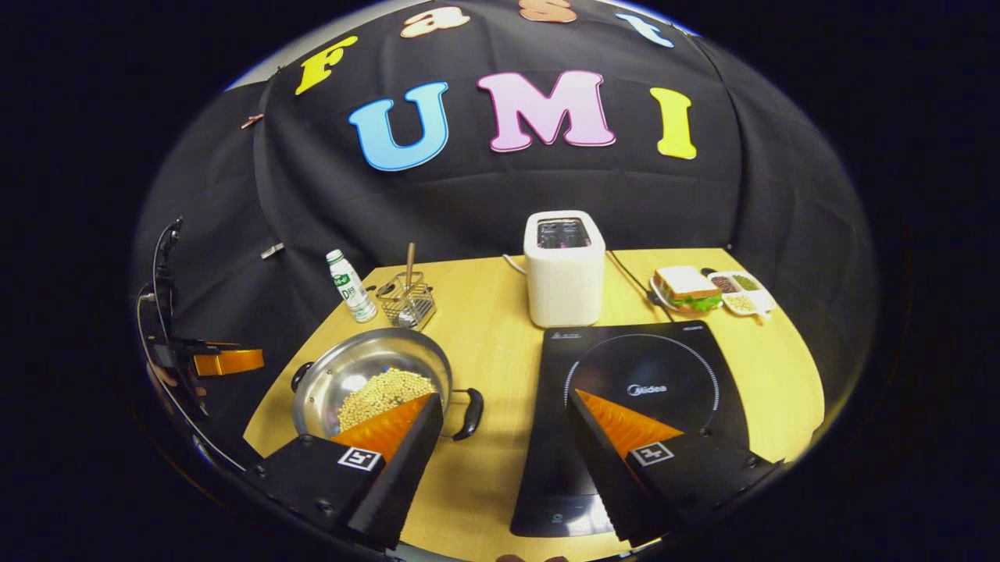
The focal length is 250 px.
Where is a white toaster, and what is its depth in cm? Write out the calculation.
Pixel: (564, 243)
Edges: (526, 270), (604, 266)
Apparent span = √((604 − 526)² + (270 − 266)²) = 78 px
True span ≈ 11.8 cm
Depth = focal length × true span / apparent span = 250 × 11.8 / 78 = 37.8 cm
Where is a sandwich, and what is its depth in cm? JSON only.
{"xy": [692, 293], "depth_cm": 36.3}
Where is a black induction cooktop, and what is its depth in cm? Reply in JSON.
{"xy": [651, 365], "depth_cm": 26.7}
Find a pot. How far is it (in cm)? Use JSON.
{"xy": [383, 348], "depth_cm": 39.6}
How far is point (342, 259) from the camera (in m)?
0.462
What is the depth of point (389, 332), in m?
0.398
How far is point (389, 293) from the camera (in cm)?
58.8
